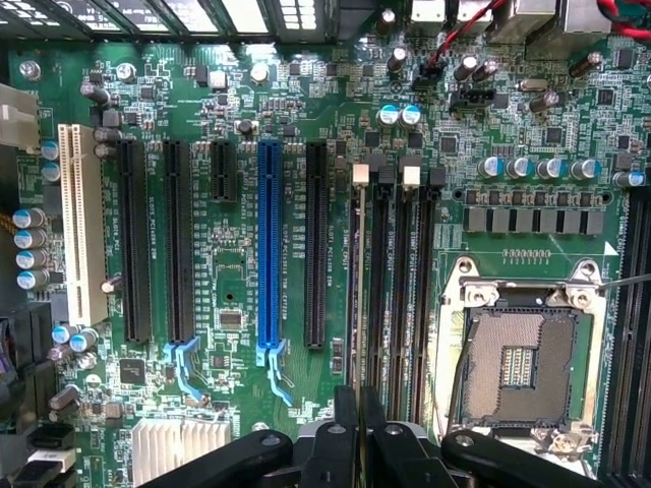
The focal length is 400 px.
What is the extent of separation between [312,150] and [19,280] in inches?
5.58

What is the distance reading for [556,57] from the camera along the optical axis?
168 mm

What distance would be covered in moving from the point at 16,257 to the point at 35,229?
14 mm

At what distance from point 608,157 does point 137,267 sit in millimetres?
214

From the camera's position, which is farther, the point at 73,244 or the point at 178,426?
the point at 178,426

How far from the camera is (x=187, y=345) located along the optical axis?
0.591 ft

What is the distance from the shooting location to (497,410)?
0.188 meters

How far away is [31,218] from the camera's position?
0.173 m

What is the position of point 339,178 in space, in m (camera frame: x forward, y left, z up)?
(0.178, -0.006, 0.031)

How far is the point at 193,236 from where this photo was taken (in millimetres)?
183

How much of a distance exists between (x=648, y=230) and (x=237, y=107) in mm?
190

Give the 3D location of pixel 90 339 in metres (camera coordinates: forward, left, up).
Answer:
(0.184, 0.109, -0.042)

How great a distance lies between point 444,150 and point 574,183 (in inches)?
2.38

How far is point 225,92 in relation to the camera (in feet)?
0.573

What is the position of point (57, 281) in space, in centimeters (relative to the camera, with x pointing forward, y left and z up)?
(18.4, 12.4, -1.5)

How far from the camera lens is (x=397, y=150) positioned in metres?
0.177

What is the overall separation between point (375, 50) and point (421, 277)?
101 millimetres

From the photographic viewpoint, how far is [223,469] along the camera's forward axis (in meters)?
0.080

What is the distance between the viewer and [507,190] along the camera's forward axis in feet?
0.583
